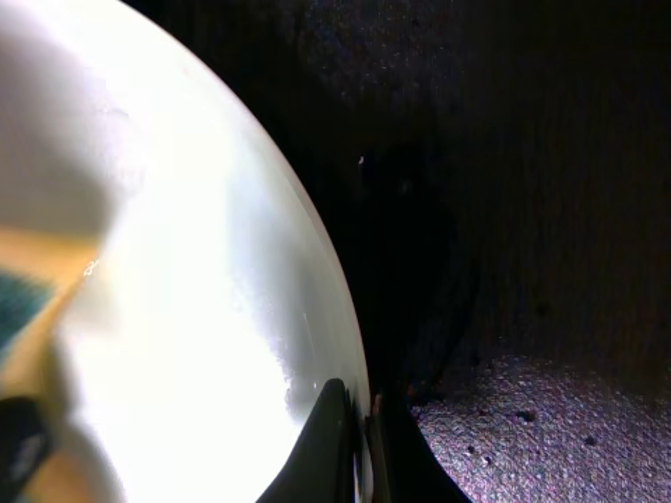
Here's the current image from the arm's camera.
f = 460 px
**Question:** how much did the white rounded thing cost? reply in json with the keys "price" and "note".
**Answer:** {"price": null, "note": "can't tell the price from a photo"}

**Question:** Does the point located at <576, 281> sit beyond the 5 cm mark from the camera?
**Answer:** yes

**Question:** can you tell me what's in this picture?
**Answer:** it's a close-up of a shiny white rounded dish-like thing on a dark speckled surface, with a blurry orange and green shape at the left and black gripper tips at the bottom.

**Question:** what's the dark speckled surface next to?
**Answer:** it's next to the curved edge of the shiny white dish-like thing.

